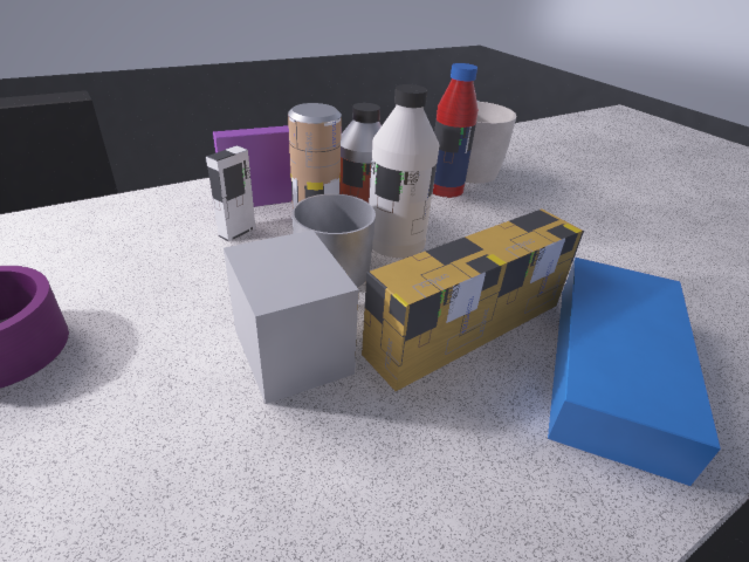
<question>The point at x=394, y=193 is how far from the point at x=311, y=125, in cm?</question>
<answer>10.3 cm.</answer>
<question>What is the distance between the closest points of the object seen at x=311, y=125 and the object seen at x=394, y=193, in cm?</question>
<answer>3.6 cm.</answer>
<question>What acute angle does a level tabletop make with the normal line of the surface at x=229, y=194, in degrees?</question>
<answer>0 deg.</answer>
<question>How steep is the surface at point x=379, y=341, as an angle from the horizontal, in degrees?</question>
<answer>90 deg.</answer>
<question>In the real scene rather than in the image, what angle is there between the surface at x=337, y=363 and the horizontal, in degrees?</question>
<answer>90 deg.</answer>
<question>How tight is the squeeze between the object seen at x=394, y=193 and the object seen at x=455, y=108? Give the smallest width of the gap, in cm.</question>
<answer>10.2 cm.</answer>
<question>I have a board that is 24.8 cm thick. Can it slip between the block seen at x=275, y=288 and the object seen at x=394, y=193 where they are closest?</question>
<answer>No.</answer>
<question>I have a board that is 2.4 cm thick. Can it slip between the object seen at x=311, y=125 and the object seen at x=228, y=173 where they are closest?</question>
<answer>Yes.</answer>
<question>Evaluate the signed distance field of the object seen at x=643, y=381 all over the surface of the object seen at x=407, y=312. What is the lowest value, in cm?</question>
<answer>0.4 cm.</answer>
